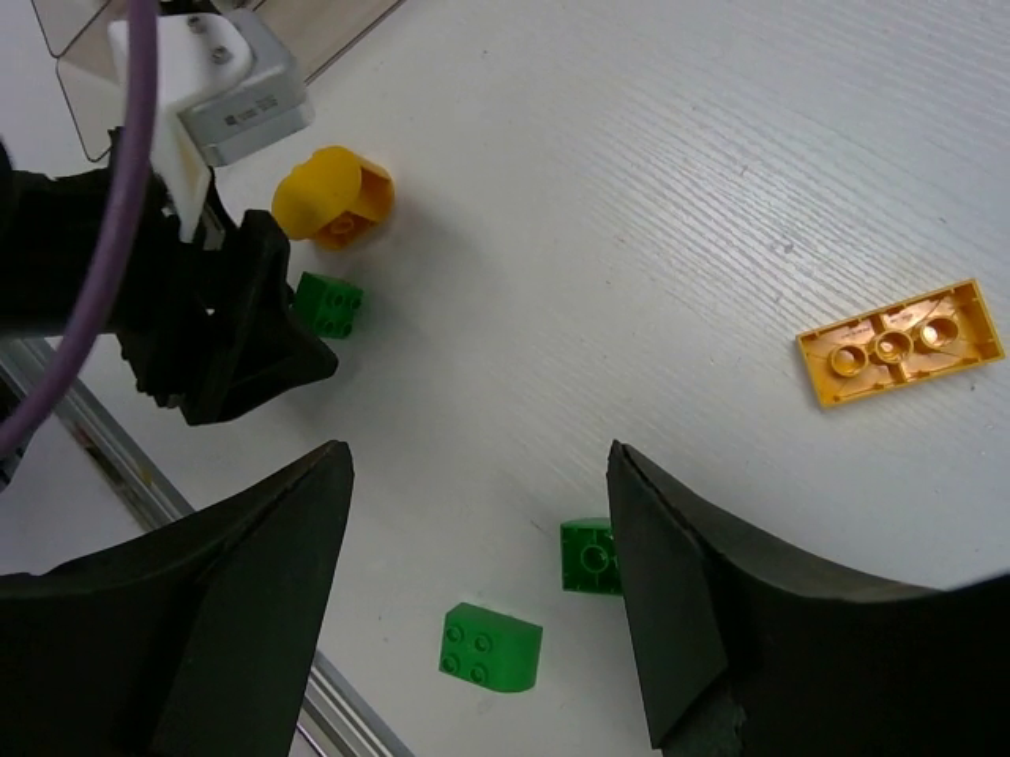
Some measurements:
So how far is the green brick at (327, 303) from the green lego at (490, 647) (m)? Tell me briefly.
About 0.200 m, straight-line.

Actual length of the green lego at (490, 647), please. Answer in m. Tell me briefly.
Looks like 0.051 m.

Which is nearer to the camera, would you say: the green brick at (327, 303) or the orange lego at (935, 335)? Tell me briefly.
The orange lego, I think.

